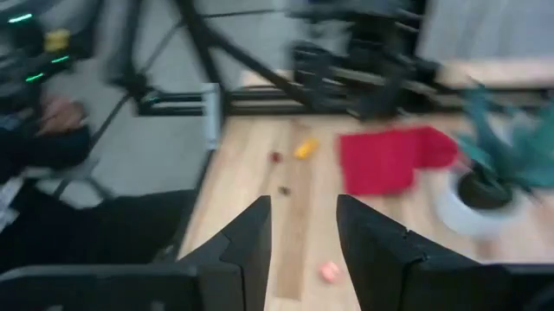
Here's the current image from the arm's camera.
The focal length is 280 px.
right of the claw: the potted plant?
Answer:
yes
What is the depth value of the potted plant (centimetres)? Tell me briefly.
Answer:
41.6 cm, roughly.
